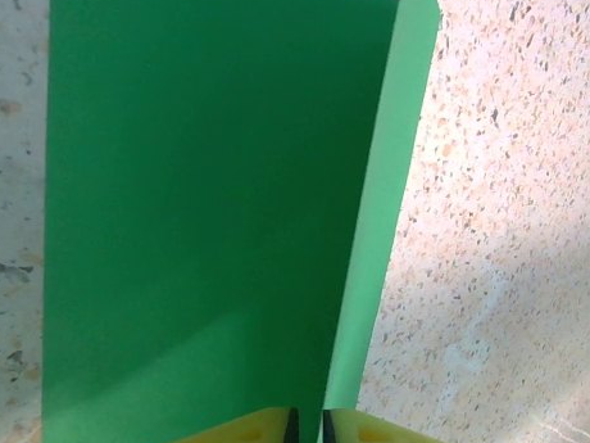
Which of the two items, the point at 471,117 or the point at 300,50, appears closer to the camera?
the point at 300,50

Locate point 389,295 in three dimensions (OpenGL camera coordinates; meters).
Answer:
(0.030, -0.024, -0.159)

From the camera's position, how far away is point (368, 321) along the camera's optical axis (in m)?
0.152

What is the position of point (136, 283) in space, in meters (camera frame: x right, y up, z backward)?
(-0.031, -0.012, -0.098)

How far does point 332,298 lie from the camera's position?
13.7cm

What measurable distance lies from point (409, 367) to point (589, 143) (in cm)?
14.1

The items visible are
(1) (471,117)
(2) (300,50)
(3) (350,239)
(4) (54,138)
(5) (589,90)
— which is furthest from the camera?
(5) (589,90)

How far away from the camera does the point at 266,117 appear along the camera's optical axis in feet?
0.350

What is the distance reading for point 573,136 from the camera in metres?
0.218

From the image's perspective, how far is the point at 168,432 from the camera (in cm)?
11.4

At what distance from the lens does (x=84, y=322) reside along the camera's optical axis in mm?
94

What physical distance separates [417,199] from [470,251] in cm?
4.6

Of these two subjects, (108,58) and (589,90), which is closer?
(108,58)

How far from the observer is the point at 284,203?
11.6cm

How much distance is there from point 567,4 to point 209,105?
0.501 ft

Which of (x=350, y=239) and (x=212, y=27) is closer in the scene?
(x=212, y=27)

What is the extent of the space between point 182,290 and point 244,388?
35 millimetres

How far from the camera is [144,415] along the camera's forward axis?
108 millimetres

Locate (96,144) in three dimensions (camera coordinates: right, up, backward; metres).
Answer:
(-0.034, 0.013, -0.087)

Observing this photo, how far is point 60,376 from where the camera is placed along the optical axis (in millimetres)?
94

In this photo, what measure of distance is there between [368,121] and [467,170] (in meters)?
0.059

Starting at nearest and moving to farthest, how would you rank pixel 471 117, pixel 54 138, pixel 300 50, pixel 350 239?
pixel 54 138
pixel 300 50
pixel 350 239
pixel 471 117
